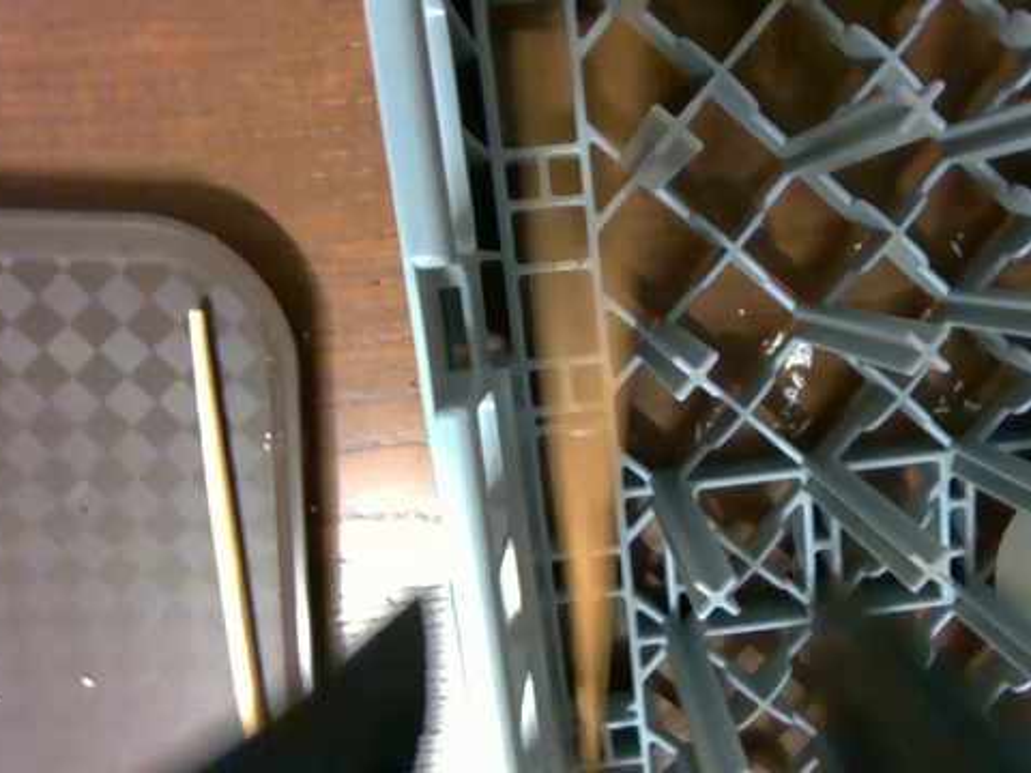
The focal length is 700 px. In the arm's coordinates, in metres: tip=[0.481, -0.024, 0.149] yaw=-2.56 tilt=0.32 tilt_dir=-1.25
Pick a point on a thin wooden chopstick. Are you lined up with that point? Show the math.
Thin wooden chopstick: at (237, 608)
Spot straight below the gripper: (580, 437)
Error right in the picture ≈ -0.123 m
Error up in the picture ≈ -0.067 m
Picture right, in the arm's axes = (cos(yaw), sin(yaw)) = (cos(-2.56), sin(-2.56)) = (-0.836, -0.549)
Picture up, in the arm's axes = (-sin(yaw), cos(yaw)) = (0.549, -0.836)
Move = error right * picture right + error up * picture up = -0.123 * (-0.836, -0.549) + (-0.067) * (0.549, -0.836) = (0.066, 0.124) m
Target = tip + move = (0.481, -0.024) + (0.066, 0.124) = (0.547, 0.100) m
Length of the move = sqrt(0.066^2 + 0.124^2) = 0.140 m
Lined up (within 0.02 m)? 0.140 >= 0.02, so no
